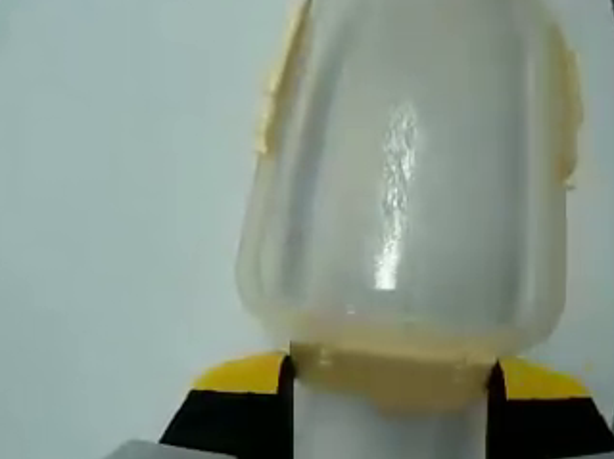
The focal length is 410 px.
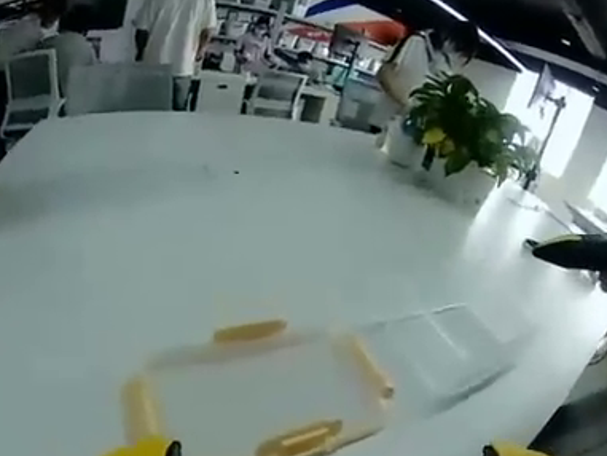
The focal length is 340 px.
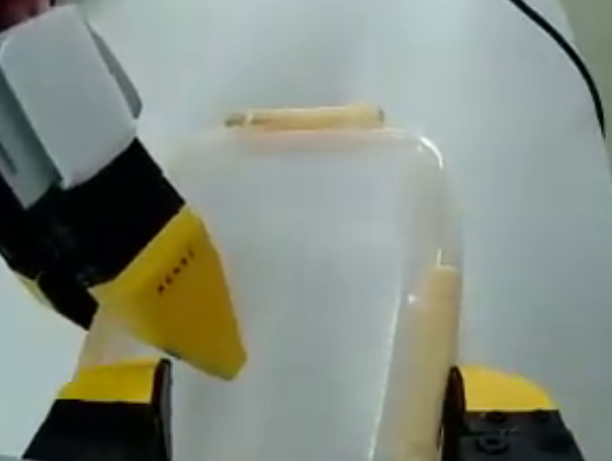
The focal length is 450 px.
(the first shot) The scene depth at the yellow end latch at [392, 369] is twelve centimetres.
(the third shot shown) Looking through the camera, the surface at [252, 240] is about twenty-three centimetres away.
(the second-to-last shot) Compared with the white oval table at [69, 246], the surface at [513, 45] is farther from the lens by three hundred ninety-two centimetres.
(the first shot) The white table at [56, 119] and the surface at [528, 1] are thirty-three centimetres apart.
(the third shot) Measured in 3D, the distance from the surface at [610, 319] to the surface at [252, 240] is eighteen centimetres.
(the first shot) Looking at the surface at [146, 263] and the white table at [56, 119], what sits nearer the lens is the surface at [146, 263].
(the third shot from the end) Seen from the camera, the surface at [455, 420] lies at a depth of sixteen centimetres.
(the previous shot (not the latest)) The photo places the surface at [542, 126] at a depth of two hundred three centimetres.
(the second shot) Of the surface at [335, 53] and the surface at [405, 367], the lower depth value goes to the surface at [405, 367].
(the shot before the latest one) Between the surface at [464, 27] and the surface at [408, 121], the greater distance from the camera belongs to the surface at [464, 27].
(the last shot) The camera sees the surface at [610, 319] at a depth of sixteen centimetres.
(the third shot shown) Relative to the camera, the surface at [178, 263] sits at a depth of ten centimetres.
